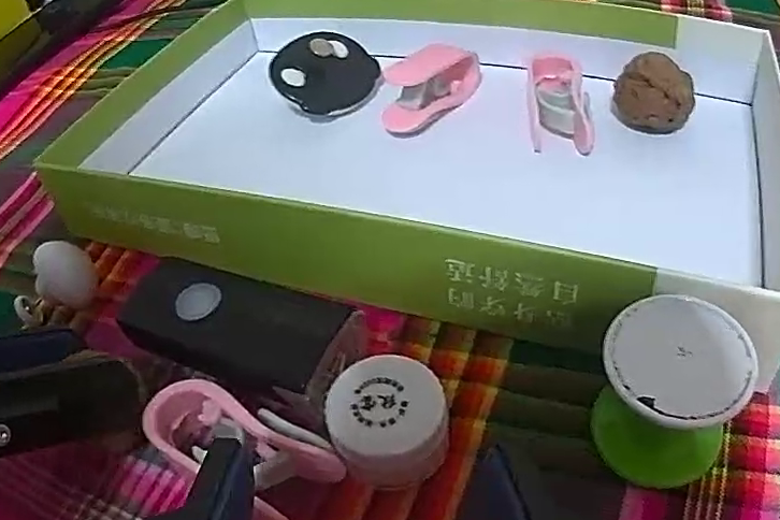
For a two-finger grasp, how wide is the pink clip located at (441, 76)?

That'd be about 2.5 centimetres.

